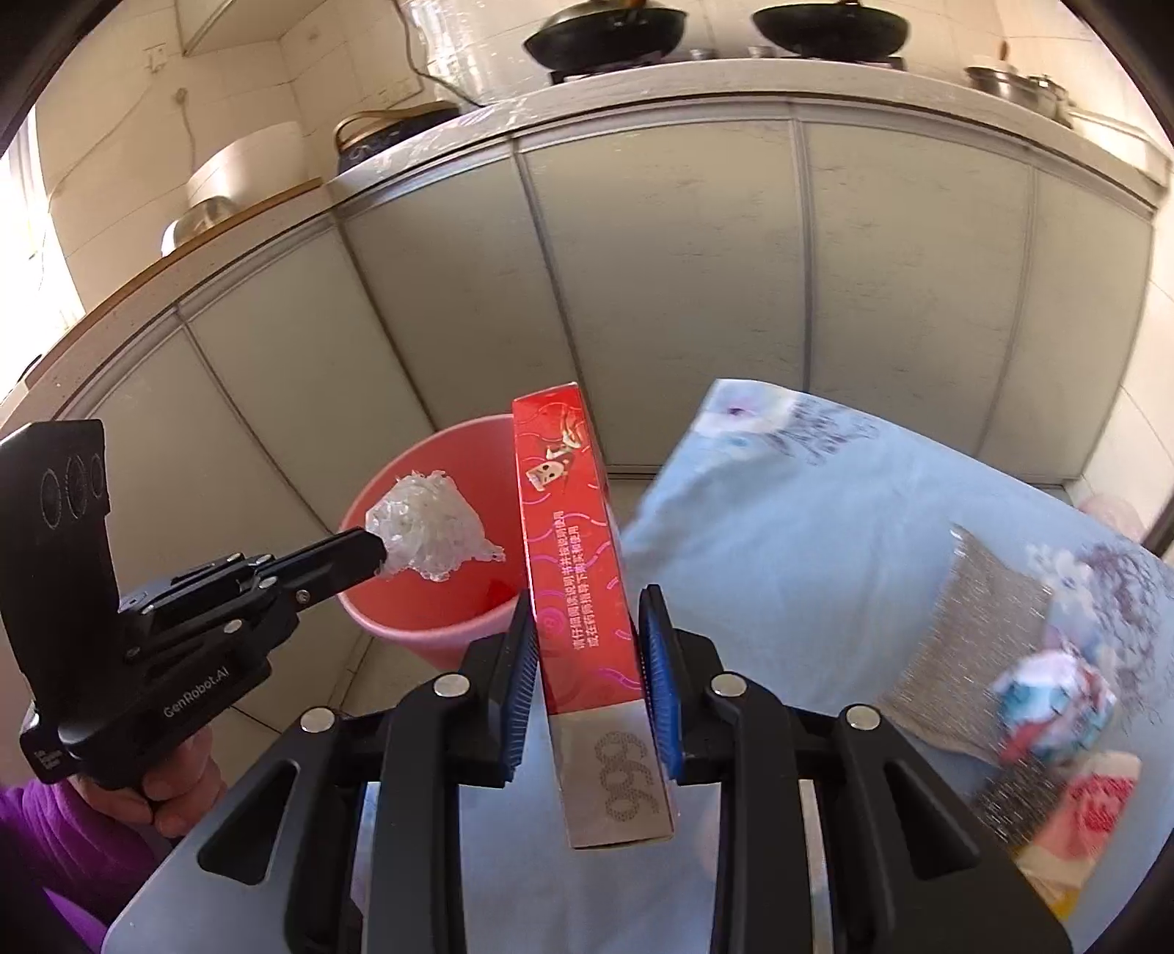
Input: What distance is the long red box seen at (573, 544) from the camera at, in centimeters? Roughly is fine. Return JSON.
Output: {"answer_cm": 12}
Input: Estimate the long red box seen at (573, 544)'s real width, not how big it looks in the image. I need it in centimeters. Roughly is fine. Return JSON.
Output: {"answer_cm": 2}
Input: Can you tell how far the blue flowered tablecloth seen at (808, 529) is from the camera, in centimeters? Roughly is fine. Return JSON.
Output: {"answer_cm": 25}
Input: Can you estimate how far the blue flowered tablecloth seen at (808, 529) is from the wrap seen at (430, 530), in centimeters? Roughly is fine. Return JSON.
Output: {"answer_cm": 22}
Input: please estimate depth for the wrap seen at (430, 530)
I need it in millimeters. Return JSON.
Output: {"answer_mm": 164}
